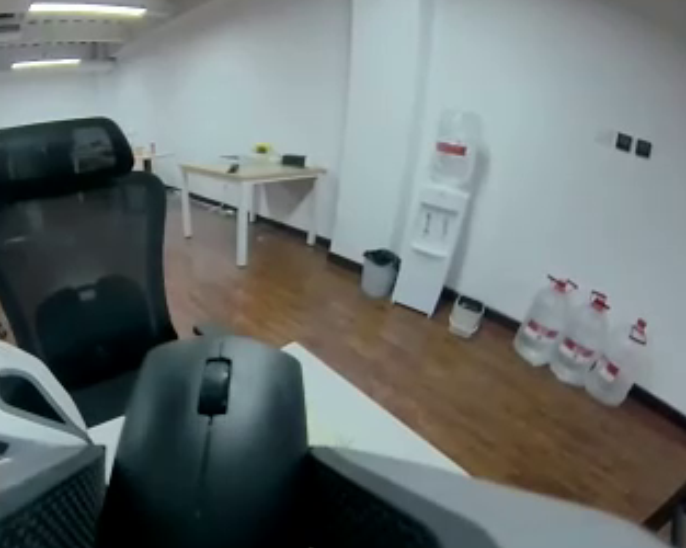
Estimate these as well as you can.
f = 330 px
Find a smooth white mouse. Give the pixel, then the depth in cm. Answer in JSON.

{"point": null, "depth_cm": null}

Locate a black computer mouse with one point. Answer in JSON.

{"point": [200, 507]}

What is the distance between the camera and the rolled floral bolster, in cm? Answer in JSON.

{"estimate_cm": null}

